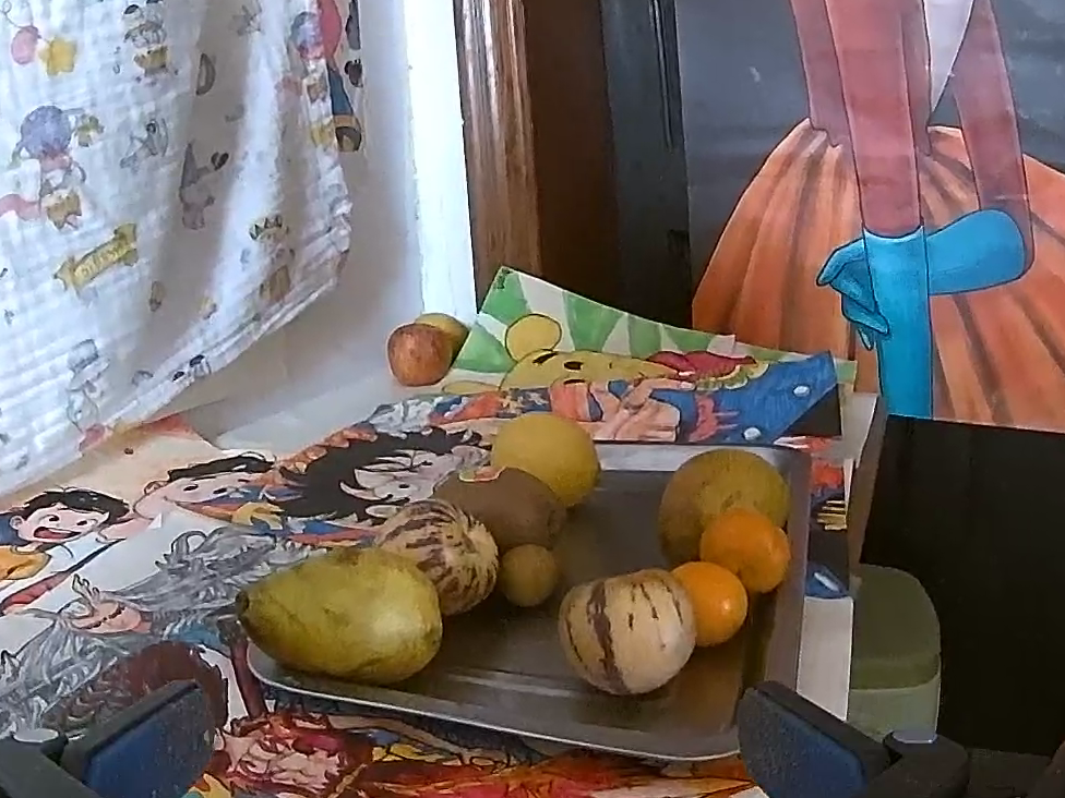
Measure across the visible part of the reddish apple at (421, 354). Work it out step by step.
Real size ≈ 6.4 cm
Edges: (387, 354), (454, 354)
Size in pixels = 454 − 387 = 67 px
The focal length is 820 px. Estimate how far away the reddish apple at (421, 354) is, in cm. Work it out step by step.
Distance from the camera = focal length × real size ÷ size in pixels = 820 × 6.4 ÷ 67 = 78.3 cm
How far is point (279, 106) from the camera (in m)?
0.624
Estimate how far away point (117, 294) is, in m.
0.518
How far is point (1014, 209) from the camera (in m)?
0.727
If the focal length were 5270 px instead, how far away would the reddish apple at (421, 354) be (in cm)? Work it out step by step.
Distance from the camera = focal length × real size ÷ size in pixels = 5270 × 6.4 ÷ 67 = 503.4 cm
